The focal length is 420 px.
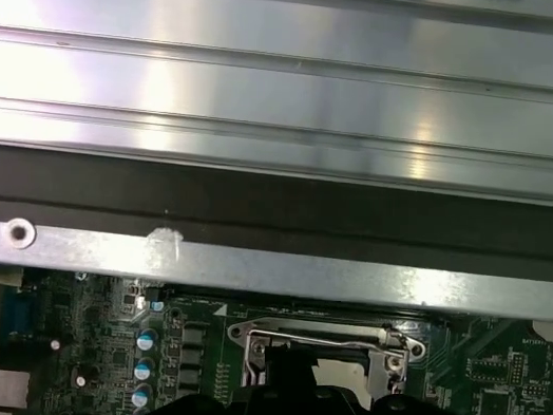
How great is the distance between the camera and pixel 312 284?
0.068m

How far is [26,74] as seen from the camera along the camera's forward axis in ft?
0.754

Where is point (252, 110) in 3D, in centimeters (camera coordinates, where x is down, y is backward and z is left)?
(-5.6, -24.0, 1.4)

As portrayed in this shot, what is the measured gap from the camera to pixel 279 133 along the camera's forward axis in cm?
24.2

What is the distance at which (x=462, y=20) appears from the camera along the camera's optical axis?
24.4cm

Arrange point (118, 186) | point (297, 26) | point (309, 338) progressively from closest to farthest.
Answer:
point (118, 186), point (309, 338), point (297, 26)

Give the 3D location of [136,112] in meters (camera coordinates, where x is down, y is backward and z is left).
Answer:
(-0.054, -0.236, 0.080)

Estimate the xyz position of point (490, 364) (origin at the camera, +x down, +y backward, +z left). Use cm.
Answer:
(8.4, -22.6, -11.5)

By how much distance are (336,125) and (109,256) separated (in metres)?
0.195

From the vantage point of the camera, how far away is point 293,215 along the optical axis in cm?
6.6

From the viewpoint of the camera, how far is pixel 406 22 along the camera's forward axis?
243 millimetres

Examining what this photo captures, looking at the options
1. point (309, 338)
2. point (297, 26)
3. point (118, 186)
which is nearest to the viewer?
point (118, 186)

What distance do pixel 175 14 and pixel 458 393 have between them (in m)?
0.261

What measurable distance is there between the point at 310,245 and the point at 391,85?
202mm

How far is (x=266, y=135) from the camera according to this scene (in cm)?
24.1

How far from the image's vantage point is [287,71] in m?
0.240

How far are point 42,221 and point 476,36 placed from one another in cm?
25.8

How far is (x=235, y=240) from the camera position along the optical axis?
0.067 metres

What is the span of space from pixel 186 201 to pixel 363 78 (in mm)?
203

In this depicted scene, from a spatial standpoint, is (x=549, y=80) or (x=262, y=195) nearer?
(x=262, y=195)

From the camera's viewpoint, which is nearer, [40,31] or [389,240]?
[389,240]

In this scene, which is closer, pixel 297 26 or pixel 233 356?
pixel 233 356
